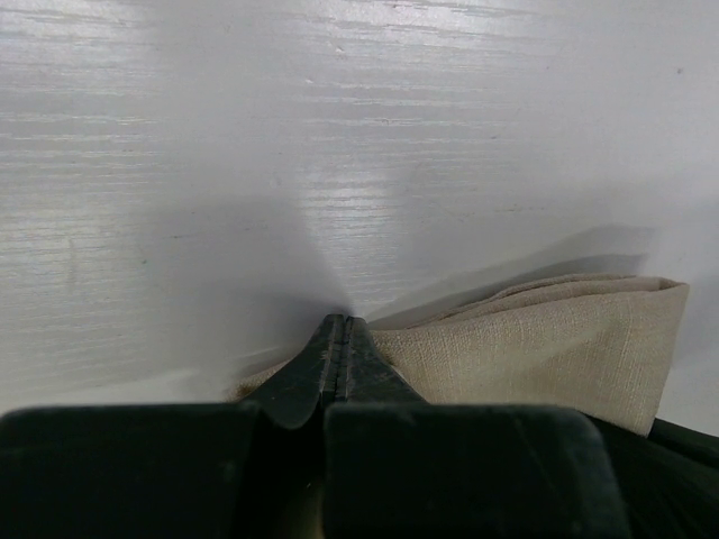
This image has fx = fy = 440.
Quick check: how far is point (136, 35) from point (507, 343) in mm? 138 millimeters.
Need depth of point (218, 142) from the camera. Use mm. 111 millimeters.
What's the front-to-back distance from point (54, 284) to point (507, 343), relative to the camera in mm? 36 millimeters.
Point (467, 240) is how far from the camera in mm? 149 millimeters.
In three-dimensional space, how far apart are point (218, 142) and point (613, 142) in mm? 127 millimeters.
